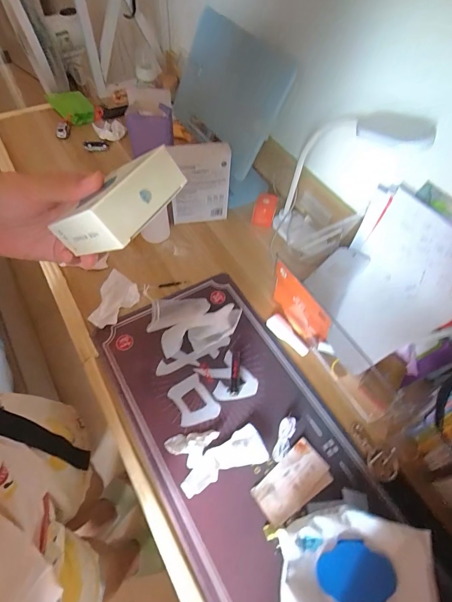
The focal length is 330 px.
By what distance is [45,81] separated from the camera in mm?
1082

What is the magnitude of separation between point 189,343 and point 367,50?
1.889 ft

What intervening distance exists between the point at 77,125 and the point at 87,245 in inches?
35.56

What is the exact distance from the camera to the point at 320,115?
0.718 meters

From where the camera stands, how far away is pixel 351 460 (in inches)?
20.34

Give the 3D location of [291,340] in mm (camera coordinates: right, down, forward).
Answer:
(123, 74, 622)

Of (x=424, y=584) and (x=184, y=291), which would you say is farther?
(x=184, y=291)

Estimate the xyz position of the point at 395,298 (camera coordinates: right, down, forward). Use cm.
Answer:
(29.7, -0.5, 57.8)

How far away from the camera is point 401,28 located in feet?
1.616

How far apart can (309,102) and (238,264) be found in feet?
1.198

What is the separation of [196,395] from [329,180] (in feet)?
1.761

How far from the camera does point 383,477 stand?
1.658 feet

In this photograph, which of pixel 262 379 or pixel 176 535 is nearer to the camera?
pixel 176 535

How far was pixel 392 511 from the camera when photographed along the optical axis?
0.475 meters

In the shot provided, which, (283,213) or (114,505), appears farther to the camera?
(114,505)

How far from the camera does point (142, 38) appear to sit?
0.953 m

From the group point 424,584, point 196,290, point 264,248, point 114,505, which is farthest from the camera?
point 114,505

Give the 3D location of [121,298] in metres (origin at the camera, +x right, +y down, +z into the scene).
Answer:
(-0.199, -0.004, 0.630)

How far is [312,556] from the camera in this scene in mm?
432

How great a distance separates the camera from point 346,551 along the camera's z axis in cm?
43.3

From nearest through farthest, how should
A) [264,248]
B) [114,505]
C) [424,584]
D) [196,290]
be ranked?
[424,584] → [196,290] → [264,248] → [114,505]

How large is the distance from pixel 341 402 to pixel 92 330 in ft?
1.514

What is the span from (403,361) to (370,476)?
0.217 m
